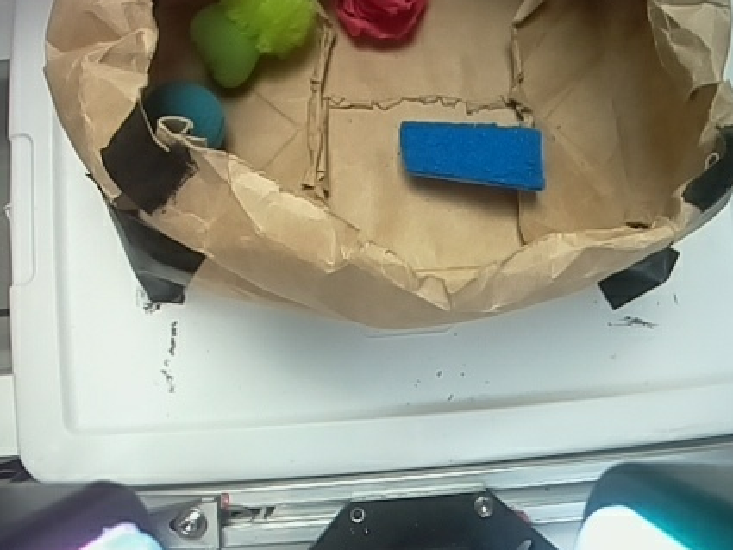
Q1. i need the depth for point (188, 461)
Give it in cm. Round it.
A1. Roughly 27cm.

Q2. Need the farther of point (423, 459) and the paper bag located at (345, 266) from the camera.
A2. It's point (423, 459).

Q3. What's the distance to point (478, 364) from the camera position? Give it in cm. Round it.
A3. About 28cm from the camera.

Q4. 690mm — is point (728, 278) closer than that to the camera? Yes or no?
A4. Yes

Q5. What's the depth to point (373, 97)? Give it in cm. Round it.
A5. Depth: 31cm.

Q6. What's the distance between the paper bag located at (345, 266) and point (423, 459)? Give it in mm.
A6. approx 143mm

